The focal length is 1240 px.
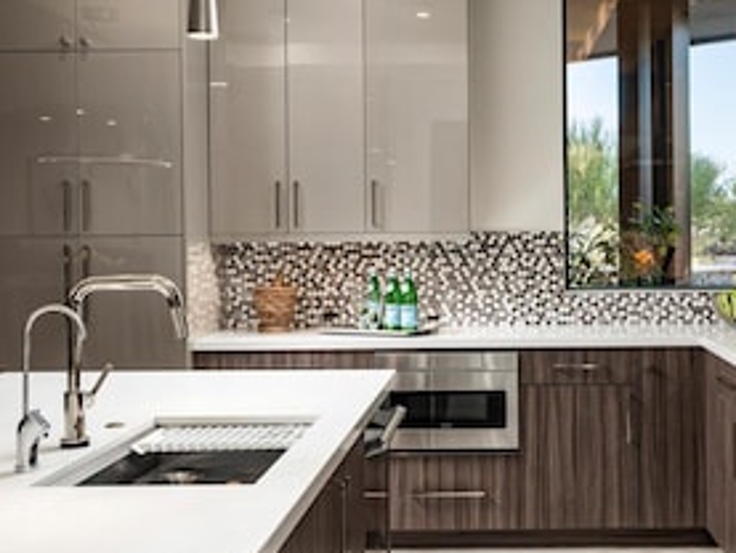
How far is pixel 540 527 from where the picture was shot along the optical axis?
16.7 feet

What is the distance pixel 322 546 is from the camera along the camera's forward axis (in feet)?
8.44

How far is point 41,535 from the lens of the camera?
72.9 inches

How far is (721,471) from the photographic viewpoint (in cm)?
466

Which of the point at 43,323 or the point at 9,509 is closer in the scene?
the point at 9,509

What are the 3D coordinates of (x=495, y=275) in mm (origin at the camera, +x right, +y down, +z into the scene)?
(591, -6, 5682)

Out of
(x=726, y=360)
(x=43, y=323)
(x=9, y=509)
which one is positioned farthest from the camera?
(x=43, y=323)

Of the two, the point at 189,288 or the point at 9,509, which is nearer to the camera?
the point at 9,509

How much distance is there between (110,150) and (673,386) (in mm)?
2503

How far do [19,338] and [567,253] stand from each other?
94.2 inches

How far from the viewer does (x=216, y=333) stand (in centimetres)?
555

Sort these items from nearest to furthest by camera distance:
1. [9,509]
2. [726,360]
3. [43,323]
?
[9,509]
[726,360]
[43,323]

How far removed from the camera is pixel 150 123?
513 cm

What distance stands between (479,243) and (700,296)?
1.05 m

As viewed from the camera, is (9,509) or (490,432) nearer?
(9,509)

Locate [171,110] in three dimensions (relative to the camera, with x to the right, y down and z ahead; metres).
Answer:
(-0.79, -0.68, 5.11)

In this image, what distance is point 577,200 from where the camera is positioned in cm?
567

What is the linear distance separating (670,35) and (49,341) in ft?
9.99

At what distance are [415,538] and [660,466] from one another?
105cm

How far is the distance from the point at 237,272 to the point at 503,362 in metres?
1.41

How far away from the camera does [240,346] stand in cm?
515

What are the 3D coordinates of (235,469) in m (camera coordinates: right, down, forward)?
(-0.27, 0.40, 2.67)

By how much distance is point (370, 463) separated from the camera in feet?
11.4
